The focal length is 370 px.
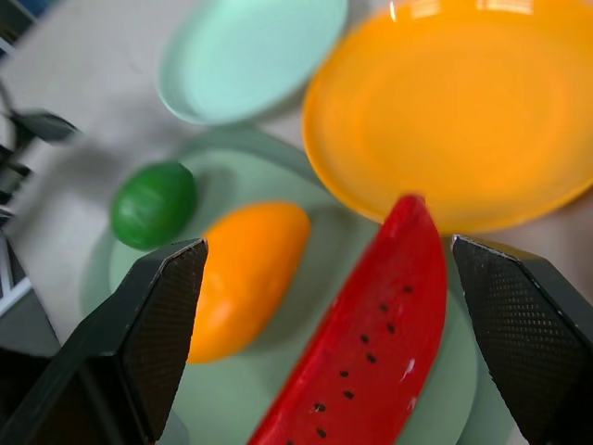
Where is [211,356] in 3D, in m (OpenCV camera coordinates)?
(-0.043, 0.073, 0.196)

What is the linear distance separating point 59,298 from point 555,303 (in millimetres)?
354

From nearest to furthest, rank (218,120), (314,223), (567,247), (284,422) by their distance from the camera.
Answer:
(284,422) → (567,247) → (314,223) → (218,120)

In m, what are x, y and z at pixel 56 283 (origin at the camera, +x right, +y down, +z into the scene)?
(-0.208, 0.055, 0.322)

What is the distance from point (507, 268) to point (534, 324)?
1.3 cm

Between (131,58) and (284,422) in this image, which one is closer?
(284,422)

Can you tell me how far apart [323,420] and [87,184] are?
32.4 cm

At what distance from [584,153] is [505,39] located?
10.3 cm

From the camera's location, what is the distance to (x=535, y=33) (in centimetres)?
23.4

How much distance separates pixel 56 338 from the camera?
0.965 feet

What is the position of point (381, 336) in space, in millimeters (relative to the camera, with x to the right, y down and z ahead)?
(37, 47, 150)

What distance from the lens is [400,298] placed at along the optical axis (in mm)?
153

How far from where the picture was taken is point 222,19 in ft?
1.241

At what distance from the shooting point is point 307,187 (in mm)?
256

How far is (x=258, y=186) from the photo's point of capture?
0.272m

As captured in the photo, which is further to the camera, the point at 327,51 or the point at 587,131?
the point at 327,51

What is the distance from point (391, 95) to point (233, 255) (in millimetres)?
161

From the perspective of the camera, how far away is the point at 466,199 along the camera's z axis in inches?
8.13

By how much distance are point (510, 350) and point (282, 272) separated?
135 millimetres

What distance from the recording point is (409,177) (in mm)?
227

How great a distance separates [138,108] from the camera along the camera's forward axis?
1.228 feet

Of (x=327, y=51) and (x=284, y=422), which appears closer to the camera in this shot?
(x=284, y=422)

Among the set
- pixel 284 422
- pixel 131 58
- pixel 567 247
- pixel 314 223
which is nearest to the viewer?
pixel 284 422
